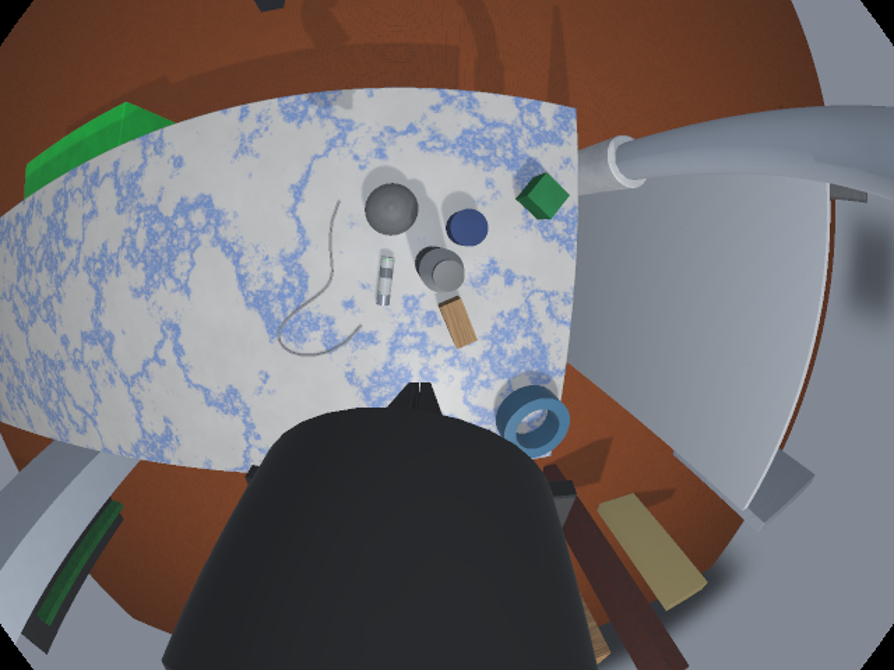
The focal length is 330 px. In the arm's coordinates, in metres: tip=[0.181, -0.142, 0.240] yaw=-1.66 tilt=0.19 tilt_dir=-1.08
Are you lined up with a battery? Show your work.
Battery: at (384, 281)
Going straight down, the gripper lands at: (401, 280)
Offset right in the image ≈ -0.023 m
Offset up in the image ≈ 0.002 m
Image right, in the arm's axes = (cos(yaw), sin(yaw)) = (cos(-1.66), sin(-1.66)) = (-0.089, -0.996)
Image up, in the arm's axes = (-sin(yaw), cos(yaw)) = (0.996, -0.089)
Move = offset right * image right + offset up * image up = -0.023 * (-0.089, -0.996) + 0.002 * (0.996, -0.089) = (0.004, 0.023) m
New position = tip + move = (0.181, -0.142) + (0.004, 0.023) = (0.185, -0.119) m
Distance to move = sqrt(0.004^2 + 0.023^2) = 0.023 m
Lined up (within 0.02 m)? 0.023 >= 0.02, so no
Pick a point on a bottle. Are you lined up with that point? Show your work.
Bottle: at (443, 271)
Going straight down, the gripper lands at: (401, 280)
Offset right in the image ≈ 0.037 m
Offset up in the image ≈ 0.027 m
Image right, in the arm's axes = (cos(yaw), sin(yaw)) = (cos(-1.66), sin(-1.66)) = (-0.089, -0.996)
Image up, in the arm's axes = (-sin(yaw), cos(yaw)) = (0.996, -0.089)
Move = offset right * image right + offset up * image up = 0.037 * (-0.089, -0.996) + 0.027 * (0.996, -0.089) = (0.024, -0.039) m
New position = tip + move = (0.181, -0.142) + (0.024, -0.039) = (0.205, -0.181) m
Distance to move = sqrt(0.024^2 + (-0.039)^2) = 0.046 m
Lined up (within 0.02 m)? 0.046 >= 0.02, so no
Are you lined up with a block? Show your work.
Block: at (457, 321)
Going straight down, the gripper lands at: (401, 280)
Offset right in the image ≈ 0.074 m
Offset up in the image ≈ -0.055 m
Image right, in the arm's axes = (cos(yaw), sin(yaw)) = (cos(-1.66), sin(-1.66)) = (-0.089, -0.996)
Image up, in the arm's axes = (-sin(yaw), cos(yaw)) = (0.996, -0.089)
Move = offset right * image right + offset up * image up = 0.074 * (-0.089, -0.996) + (-0.055) * (0.996, -0.089) = (-0.061, -0.069) m
New position = tip + move = (0.181, -0.142) + (-0.061, -0.069) = (0.120, -0.211) m
Distance to move = sqrt((-0.061)^2 + (-0.069)^2) = 0.092 m
Lined up (within 0.02 m)? 0.092 >= 0.02, so no
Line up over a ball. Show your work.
Ball: at (391, 208)
Going straight down, the gripper lands at: (401, 280)
Offset right in the image ≈ -0.013 m
Offset up in the image ≈ 0.093 m
Image right, in the arm's axes = (cos(yaw), sin(yaw)) = (cos(-1.66), sin(-1.66)) = (-0.089, -0.996)
Image up, in the arm's axes = (-sin(yaw), cos(yaw)) = (0.996, -0.089)
Move = offset right * image right + offset up * image up = -0.013 * (-0.089, -0.996) + 0.093 * (0.996, -0.089) = (0.094, 0.005) m
New position = tip + move = (0.181, -0.142) + (0.094, 0.005) = (0.275, -0.137) m
Distance to move = sqrt(0.094^2 + 0.005^2) = 0.094 m
Lined up before moving (within 0.02 m)? 0.094 >= 0.02, so no
